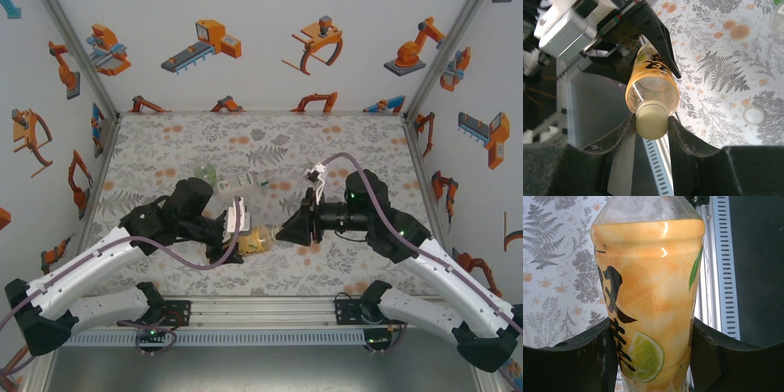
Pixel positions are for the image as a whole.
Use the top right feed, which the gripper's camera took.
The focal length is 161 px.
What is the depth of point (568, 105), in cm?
80.2
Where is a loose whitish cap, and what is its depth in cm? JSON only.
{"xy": [753, 116], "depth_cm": 35.4}
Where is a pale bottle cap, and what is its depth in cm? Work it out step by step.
Location: (652, 121)
Edges: (652, 100), (652, 139)
Span in the image = 139 − 100 = 39 px
Real span ≈ 3.5 cm
Depth = focal length × real span ÷ span in the image = 161 × 3.5 ÷ 39 = 14.4 cm
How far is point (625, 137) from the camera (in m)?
0.092
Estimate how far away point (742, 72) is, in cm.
39.3
